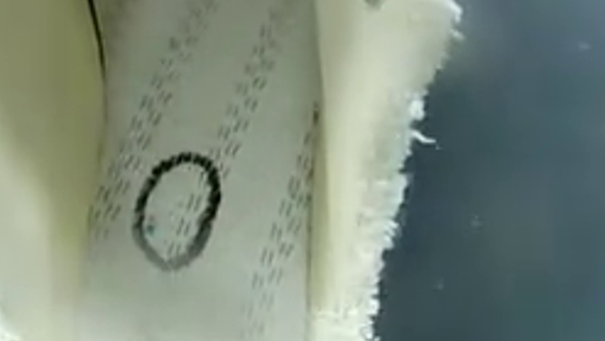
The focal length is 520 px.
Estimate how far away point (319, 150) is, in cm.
14.6
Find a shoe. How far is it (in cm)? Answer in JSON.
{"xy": [150, 18], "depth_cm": 15.1}
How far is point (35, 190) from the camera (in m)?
0.108
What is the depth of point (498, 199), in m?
0.160
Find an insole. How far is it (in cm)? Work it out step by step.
Location: (199, 236)
Opposite edges: (100, 168), (311, 174)
Size in pixels = √((311 − 100)² + (174 − 168)²) = 211 px
True size ≈ 6.0 cm
Distance = focal length × true size / size in pixels = 520 × 6.0 / 211 = 14.8 cm
